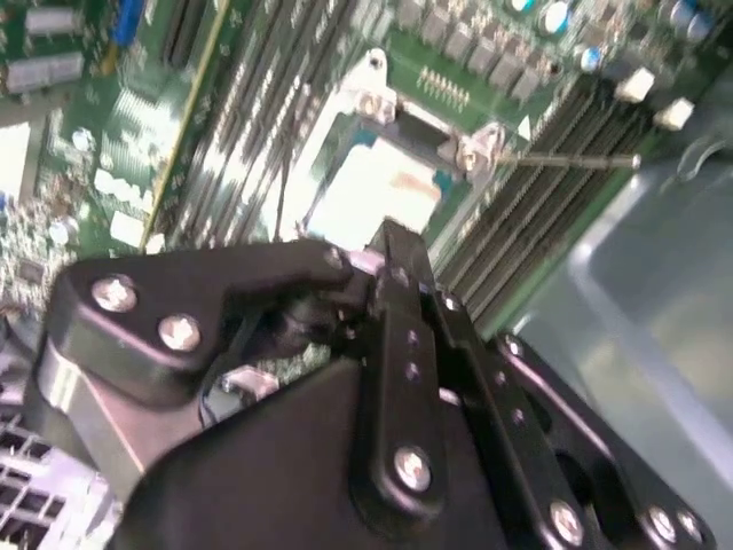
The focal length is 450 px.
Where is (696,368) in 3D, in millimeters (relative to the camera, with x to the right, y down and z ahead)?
(103, 30, 139)

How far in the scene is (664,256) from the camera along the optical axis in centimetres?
17.0

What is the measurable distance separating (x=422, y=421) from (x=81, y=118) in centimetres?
19.0

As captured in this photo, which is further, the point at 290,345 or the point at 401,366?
the point at 290,345

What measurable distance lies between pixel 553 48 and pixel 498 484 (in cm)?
16.3

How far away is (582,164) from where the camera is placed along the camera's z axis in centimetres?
19.3

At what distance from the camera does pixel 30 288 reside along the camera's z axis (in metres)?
0.226

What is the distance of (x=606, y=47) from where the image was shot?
17.1cm

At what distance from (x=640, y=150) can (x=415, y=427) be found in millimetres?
179

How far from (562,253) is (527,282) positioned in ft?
0.070

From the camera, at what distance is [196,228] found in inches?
8.07

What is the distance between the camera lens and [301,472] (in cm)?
6.1

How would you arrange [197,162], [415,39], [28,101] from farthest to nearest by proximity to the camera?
[197,162] > [415,39] > [28,101]

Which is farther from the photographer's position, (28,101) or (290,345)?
(28,101)

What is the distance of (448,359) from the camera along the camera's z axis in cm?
10.6

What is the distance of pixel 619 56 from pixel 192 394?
179 mm

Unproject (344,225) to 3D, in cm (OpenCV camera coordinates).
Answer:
(-0.9, -2.1, 20.1)

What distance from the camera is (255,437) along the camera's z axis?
0.063m

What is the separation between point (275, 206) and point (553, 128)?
4.84 inches

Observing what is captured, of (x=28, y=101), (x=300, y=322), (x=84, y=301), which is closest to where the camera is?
(x=84, y=301)

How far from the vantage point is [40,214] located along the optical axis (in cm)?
20.6

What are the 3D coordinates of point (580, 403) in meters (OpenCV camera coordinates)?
(0.051, 0.031, 0.106)

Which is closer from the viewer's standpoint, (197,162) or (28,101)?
(28,101)
